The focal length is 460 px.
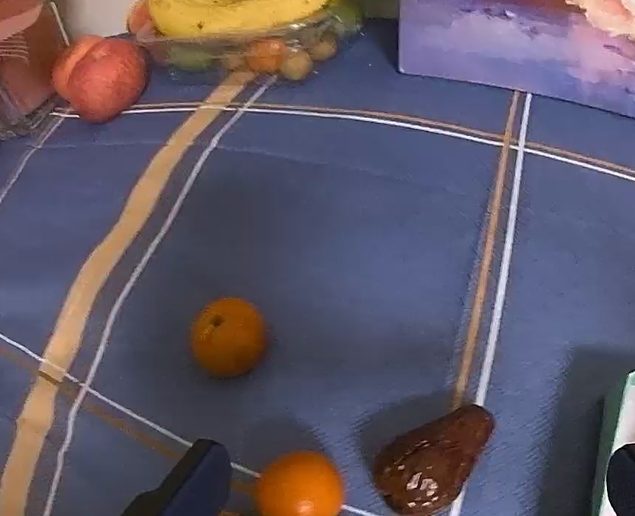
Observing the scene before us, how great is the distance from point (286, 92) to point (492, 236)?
7.87 inches

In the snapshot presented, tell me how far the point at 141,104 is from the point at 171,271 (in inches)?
8.24

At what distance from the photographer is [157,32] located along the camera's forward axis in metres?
0.344

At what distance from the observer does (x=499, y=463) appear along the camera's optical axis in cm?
16.4

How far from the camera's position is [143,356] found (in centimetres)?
22.7

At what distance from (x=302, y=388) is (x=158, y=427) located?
0.077 meters

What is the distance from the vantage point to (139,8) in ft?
1.263

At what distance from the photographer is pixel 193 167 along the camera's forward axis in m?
0.303

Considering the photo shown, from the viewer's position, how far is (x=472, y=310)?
20.4cm

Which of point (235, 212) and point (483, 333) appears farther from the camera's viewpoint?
point (235, 212)

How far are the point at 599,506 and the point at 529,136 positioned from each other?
226 mm

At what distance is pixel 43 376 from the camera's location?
0.770ft

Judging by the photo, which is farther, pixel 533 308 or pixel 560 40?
pixel 560 40

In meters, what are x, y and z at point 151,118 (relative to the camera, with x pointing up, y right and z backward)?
(0.119, -0.145, -0.358)

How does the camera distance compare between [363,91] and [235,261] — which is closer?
[235,261]

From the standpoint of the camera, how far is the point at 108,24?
477mm

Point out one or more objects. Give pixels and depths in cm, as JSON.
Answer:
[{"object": "dark brown fruit", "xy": [434, 470], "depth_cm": 14.7}, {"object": "apple", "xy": [100, 77], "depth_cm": 34.5}]

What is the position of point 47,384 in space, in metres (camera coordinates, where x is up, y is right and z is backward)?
(-0.068, -0.167, -0.231)
